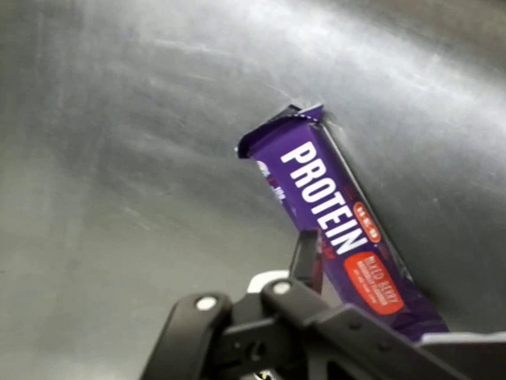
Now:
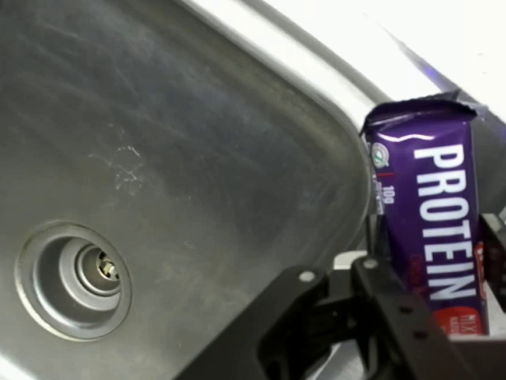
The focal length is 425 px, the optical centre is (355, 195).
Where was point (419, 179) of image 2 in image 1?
moved
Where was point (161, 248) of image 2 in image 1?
hidden
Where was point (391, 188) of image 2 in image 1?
moved
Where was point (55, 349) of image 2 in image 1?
out of view
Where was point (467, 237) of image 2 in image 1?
moved
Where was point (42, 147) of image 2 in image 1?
[176, 230]
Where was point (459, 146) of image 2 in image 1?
moved
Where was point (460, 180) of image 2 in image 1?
moved
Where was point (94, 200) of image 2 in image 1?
hidden
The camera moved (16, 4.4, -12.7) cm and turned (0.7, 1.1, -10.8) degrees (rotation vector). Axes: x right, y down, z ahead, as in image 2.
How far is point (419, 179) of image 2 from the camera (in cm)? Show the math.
Same point in image 1: it moved, so can't triangulate
Depth by eye ≈ 14.6 cm
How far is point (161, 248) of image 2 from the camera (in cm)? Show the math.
Same point in image 1: hidden, so can't triangulate
Depth by eye ≈ 37.3 cm
